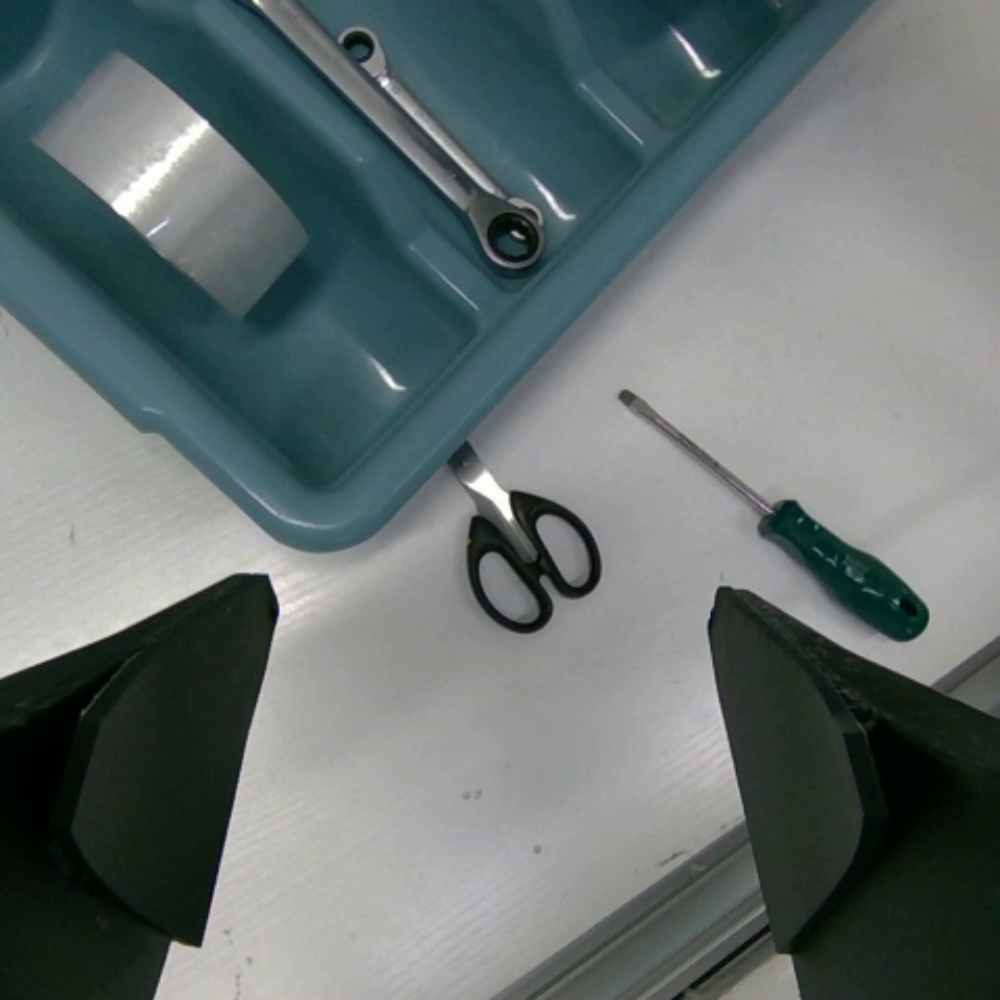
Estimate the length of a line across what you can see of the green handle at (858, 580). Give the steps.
True size ≈ 9.6 cm
Edges: (775, 511), (921, 632)
Size in the image = sqrt((921 - 775)^2 + (632 - 511)^2) = 190 px
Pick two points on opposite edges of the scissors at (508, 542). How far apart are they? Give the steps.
True size ≈ 5.6 cm
Edges: (475, 593), (539, 498)
Size in the image = sqrt((539 - 475)^2 + (593 - 498)^2) = 115 px
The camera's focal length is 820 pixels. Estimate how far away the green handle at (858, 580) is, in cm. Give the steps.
Depth = focal length * true size / size in the image = 820 * 9.6 / 190 = 41.4 cm
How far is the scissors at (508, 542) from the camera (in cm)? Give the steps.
Depth = focal length * true size / size in the image = 820 * 5.6 / 115 = 39.9 cm
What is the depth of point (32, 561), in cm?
34.8
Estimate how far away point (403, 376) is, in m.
0.39
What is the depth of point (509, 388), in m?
0.32
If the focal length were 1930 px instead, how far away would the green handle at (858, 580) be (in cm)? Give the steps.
Depth = focal length * true size / size in the image = 1930 * 9.6 / 190 = 97.5 cm
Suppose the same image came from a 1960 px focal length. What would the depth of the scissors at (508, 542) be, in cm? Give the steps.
Depth = focal length * true size / size in the image = 1960 * 5.6 / 115 = 95.4 cm
